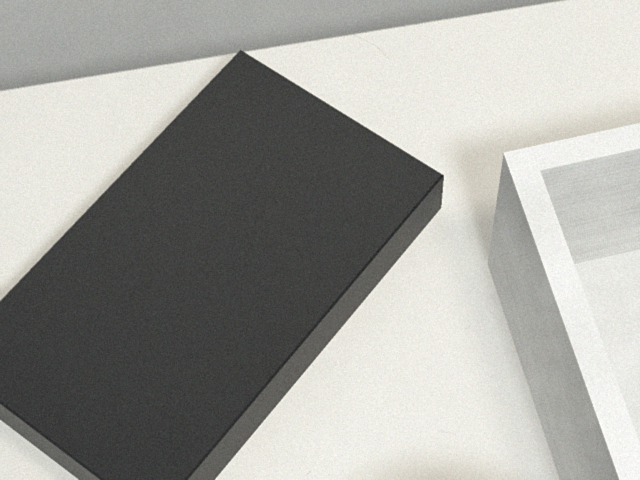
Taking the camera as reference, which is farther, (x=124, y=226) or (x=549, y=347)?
(x=124, y=226)

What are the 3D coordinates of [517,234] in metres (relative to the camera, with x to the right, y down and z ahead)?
(0.064, -0.002, 0.497)

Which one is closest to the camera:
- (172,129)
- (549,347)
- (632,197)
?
(549,347)

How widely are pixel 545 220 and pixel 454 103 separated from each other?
4.87 inches

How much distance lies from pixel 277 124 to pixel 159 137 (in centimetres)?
4.3

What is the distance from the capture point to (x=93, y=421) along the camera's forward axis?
1.653 ft

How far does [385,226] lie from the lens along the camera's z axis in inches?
21.15

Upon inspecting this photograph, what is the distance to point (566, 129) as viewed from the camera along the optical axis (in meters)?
0.58

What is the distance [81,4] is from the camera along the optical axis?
2.267 ft

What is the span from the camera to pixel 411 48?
0.60 metres

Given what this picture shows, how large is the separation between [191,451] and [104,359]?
0.04 metres

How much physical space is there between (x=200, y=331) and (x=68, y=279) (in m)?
0.05

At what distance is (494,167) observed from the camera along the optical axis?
0.58m

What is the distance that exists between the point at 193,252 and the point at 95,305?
0.04 m

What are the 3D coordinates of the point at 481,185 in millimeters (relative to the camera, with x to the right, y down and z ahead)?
(60, -20, 573)

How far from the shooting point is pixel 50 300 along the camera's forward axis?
0.53 meters

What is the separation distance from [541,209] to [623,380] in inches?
3.30

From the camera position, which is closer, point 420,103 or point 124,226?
point 124,226

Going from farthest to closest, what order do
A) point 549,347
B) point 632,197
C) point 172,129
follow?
point 172,129 > point 632,197 > point 549,347

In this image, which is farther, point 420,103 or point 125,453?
point 420,103

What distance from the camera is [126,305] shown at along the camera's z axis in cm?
52.5

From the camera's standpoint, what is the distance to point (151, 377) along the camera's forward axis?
0.51 meters

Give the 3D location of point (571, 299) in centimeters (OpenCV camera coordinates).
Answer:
(7.6, 1.8, 46.5)
